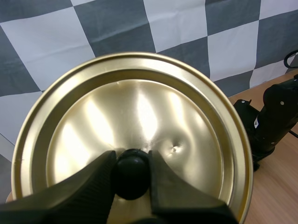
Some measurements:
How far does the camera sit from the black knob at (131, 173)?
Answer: 4.4 inches
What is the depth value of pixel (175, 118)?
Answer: 5.9 inches
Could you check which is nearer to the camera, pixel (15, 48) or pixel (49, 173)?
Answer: pixel (49, 173)
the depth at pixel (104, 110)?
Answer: 5.9 inches
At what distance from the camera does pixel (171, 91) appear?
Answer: 6.0 inches
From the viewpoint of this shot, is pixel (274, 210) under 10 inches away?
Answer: no
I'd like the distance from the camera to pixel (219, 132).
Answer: 5.8 inches
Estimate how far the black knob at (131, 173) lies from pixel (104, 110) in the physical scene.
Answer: 2.4 inches
